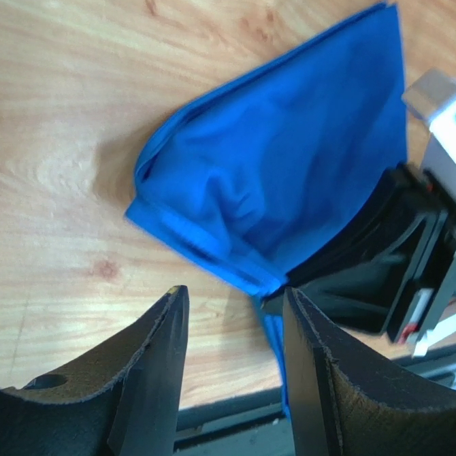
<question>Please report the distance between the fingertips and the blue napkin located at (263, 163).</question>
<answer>Close to 168 millimeters.</answer>
